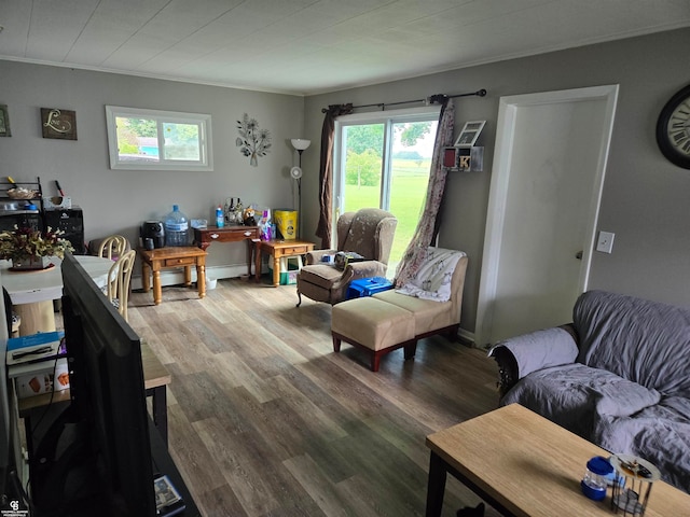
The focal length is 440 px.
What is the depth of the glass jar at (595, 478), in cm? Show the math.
Edge pixels: (603, 457), (590, 499)
Actual size ≈ 15.4 cm
Size in pixels = √((603 - 590)² + (499 - 457)²) = 44 px
Depth = focal length · actual size / size in pixels = 440 · 15.4 / 44 = 154.0 cm
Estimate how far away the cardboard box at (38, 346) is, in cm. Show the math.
Edge pixels: (6, 349), (62, 338)
Actual size ≈ 21.9 cm
Size in pixels = √((62 - 6)² + (349 - 338)²) = 57 px
Depth = focal length · actual size / size in pixels = 440 · 21.9 / 57 = 169.1 cm
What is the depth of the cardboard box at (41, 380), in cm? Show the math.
Edge pixels: (15, 383), (68, 373)
Actual size ≈ 19.3 cm
Size in pixels = √((68 - 15)² + (383 - 373)²) = 54 px
Depth = focal length · actual size / size in pixels = 440 · 19.3 / 54 = 157.3 cm
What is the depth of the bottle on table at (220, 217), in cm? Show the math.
Edge pixels: (219, 206), (220, 228)
Actual size ≈ 27.4 cm
Size in pixels = √((220 - 219)² + (228 - 206)²) = 22 px
Depth = focal length · actual size / size in pixels = 440 · 27.4 / 22 = 548.0 cm
